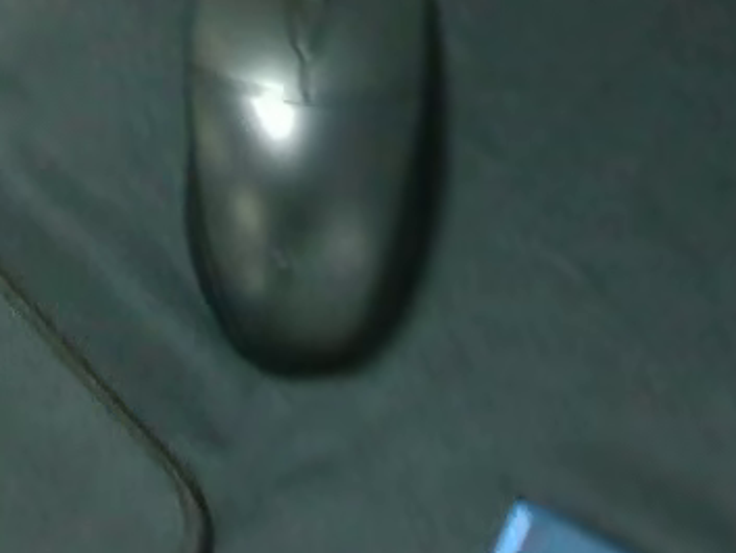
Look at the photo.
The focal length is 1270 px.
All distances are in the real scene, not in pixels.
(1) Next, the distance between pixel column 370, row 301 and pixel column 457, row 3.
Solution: 86 mm
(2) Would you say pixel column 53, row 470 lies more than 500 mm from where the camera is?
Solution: no
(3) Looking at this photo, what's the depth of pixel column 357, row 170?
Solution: 304 mm
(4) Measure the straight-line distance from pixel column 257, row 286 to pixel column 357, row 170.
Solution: 37 mm
